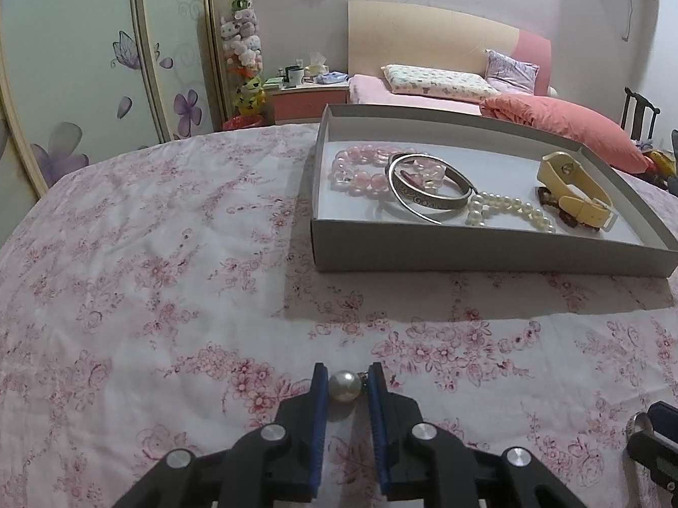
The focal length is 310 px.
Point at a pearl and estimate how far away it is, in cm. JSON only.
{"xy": [345, 384], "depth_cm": 12.0}
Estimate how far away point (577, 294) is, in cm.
16.0
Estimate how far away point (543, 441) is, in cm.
10.7
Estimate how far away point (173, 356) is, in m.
0.13
